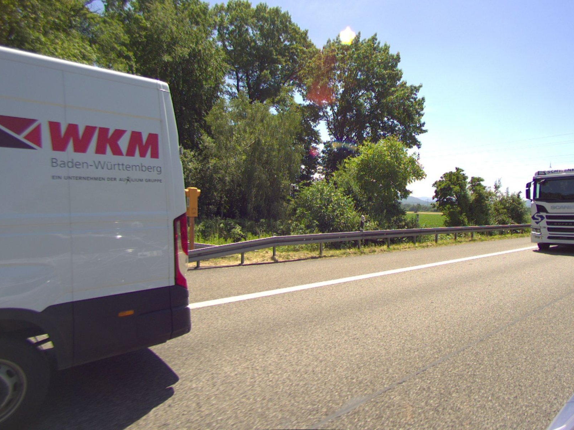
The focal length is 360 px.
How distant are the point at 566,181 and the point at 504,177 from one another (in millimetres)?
18013

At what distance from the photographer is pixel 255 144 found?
95.9 feet

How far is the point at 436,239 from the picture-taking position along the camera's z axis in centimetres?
1768

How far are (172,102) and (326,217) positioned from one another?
12992mm

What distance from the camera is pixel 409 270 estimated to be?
902 centimetres

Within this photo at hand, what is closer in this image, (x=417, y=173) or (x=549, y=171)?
(x=549, y=171)

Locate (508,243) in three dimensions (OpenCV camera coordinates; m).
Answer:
(10.48, 1.29, 16.36)

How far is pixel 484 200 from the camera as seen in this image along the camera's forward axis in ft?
88.7

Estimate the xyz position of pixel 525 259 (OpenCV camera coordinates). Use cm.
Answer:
(732, 132, 1060)

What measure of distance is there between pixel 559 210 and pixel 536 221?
92 centimetres

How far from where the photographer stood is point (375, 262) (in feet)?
34.5

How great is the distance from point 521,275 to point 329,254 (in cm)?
574

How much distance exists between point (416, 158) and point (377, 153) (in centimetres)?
286

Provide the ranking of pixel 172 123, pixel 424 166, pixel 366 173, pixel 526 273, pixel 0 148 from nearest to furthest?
pixel 0 148 → pixel 172 123 → pixel 526 273 → pixel 366 173 → pixel 424 166

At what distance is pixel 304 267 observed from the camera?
31.2 feet

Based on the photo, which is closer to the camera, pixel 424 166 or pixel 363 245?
pixel 363 245

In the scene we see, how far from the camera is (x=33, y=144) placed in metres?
2.57

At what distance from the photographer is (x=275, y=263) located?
10294 millimetres

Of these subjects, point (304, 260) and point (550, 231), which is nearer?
point (304, 260)

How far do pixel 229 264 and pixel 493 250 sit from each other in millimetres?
10201

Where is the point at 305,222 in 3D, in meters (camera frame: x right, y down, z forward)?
(0.85, 0.34, 16.27)

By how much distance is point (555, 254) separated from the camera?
1181 centimetres

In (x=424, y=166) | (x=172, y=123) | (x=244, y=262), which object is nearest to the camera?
(x=172, y=123)
